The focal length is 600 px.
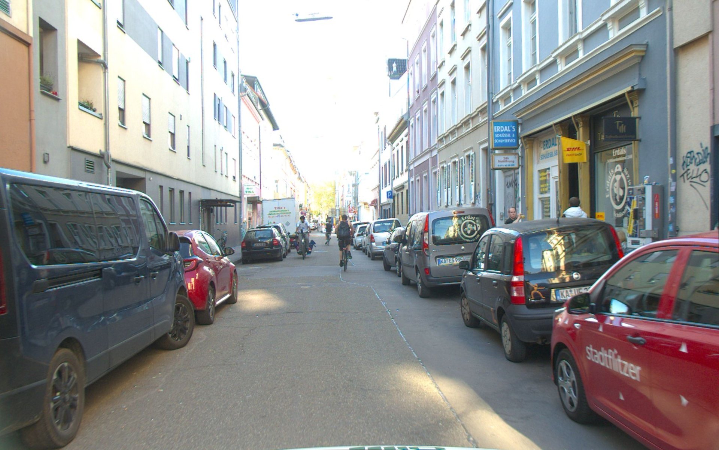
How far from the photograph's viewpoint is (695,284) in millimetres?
3429

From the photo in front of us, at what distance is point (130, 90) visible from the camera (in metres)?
19.2

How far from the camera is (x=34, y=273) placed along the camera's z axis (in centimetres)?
399

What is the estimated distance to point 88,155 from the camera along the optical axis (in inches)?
614

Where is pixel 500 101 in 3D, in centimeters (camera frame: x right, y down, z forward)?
(430, -363, 1922)

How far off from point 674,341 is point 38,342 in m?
3.92

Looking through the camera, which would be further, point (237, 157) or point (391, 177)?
point (391, 177)

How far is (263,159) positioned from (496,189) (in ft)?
145

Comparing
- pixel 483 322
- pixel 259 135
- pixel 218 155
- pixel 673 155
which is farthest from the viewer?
pixel 259 135

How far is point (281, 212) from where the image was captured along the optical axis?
1581 inches

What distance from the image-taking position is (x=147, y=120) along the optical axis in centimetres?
2122

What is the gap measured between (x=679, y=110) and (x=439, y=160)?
20.9 meters

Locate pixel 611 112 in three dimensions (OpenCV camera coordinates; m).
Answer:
(5.07, -2.14, 12.44)

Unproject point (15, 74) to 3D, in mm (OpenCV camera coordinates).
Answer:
(-6905, -2761, 11916)

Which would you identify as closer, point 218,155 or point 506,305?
point 506,305

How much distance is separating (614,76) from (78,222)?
401 inches

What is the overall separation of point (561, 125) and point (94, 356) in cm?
1198

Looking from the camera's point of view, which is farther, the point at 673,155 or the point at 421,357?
the point at 673,155

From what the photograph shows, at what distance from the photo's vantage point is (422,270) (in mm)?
12572

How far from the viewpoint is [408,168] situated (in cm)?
4075

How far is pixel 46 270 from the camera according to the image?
4173 mm

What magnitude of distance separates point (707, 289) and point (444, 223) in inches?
358

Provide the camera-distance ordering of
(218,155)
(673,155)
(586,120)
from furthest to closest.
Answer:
(218,155)
(586,120)
(673,155)
